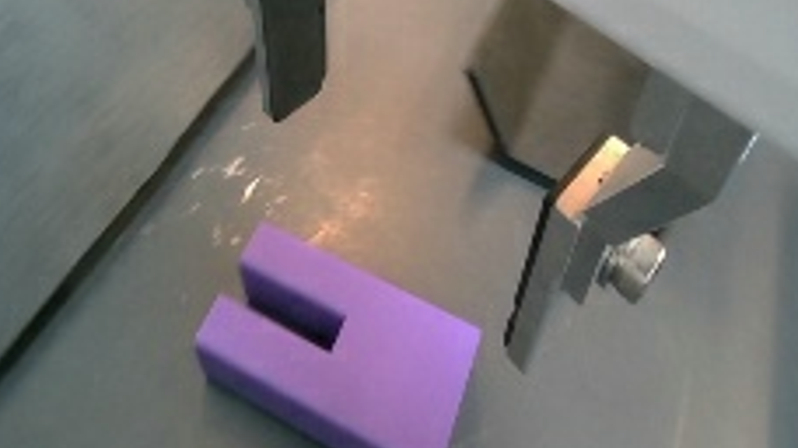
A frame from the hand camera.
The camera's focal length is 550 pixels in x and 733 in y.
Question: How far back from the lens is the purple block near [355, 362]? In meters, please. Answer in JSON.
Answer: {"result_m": 0.208}

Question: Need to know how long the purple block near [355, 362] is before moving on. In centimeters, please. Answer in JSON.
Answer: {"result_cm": 9.8}

